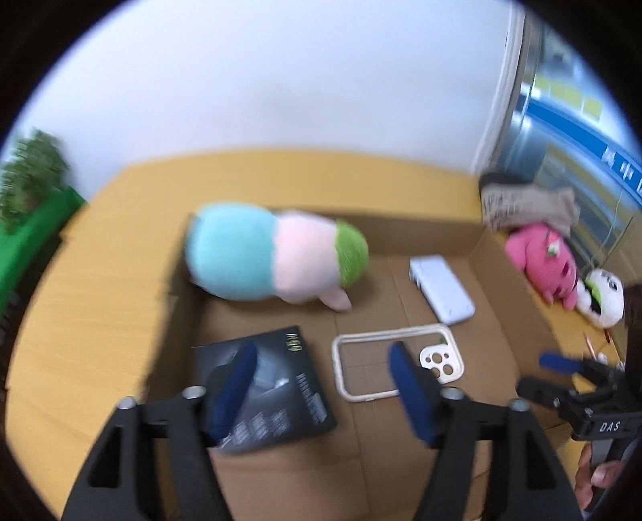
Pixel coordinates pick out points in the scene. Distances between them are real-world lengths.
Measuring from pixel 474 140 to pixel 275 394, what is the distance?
102.1 cm

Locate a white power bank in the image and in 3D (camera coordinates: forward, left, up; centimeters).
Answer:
(441, 288), at (31.1, -16.3, -1.4)

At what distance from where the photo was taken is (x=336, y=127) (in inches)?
26.29

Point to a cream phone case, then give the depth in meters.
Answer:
[439, 360], 0.261 meters

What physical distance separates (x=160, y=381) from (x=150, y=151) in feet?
2.642

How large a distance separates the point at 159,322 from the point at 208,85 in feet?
2.210

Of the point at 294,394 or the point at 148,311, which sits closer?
the point at 294,394

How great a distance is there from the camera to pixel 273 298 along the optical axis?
0.972 ft

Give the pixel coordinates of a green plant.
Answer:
(32, 172)

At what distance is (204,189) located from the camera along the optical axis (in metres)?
0.478

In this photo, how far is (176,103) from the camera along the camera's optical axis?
1.672 feet

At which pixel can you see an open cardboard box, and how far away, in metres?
(421, 232), 0.357 metres

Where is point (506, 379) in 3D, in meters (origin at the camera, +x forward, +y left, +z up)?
(0.244, -0.250, -0.137)

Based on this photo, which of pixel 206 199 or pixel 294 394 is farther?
pixel 206 199

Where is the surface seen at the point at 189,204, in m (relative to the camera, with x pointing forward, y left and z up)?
(0.436, 0.271, 0.150)

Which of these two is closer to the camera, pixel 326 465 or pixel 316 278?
pixel 326 465

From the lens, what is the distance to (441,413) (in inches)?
2.67

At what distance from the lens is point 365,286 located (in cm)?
32.9

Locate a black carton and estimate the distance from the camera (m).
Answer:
(276, 384), 0.187 m

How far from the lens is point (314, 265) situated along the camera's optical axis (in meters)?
0.249

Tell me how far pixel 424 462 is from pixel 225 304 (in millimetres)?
285

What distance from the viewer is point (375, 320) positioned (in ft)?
0.961

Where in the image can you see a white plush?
[605,300]
